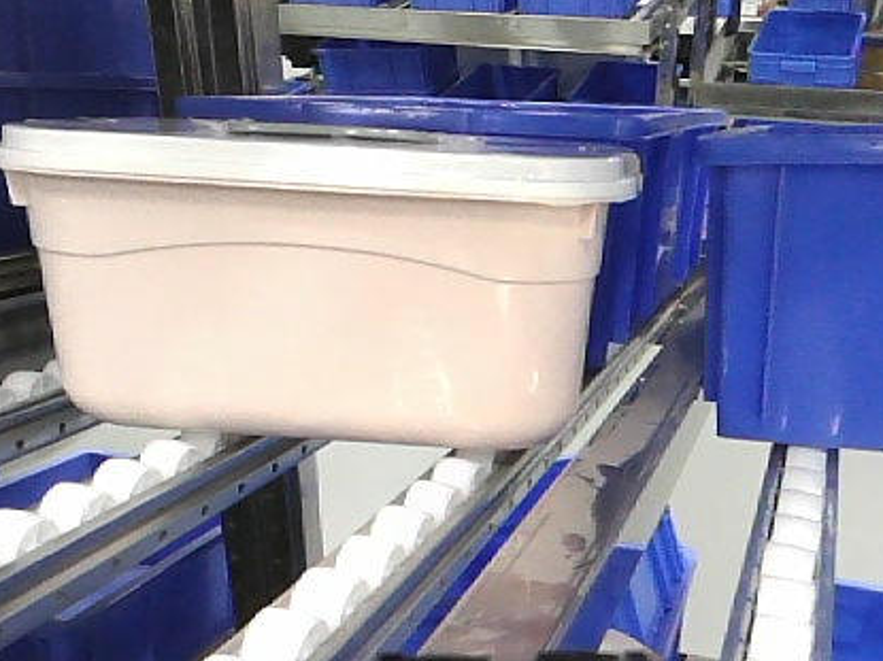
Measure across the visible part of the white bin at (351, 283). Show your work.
True size ~ 27.1 cm
Opposite edges: (40, 264), (590, 299)
Size in the image = sqrt((590 - 40)**2 + (299 - 264)**2) = 551 px
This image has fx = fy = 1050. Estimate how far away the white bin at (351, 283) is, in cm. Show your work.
Distance = focal length * true size / size in the image = 1050 * 27.1 / 551 = 51.6 cm
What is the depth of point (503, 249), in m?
0.49
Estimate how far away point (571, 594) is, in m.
0.37
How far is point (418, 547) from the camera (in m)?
0.47
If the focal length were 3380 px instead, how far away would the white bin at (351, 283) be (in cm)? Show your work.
Distance = focal length * true size / size in the image = 3380 * 27.1 / 551 = 166.2 cm
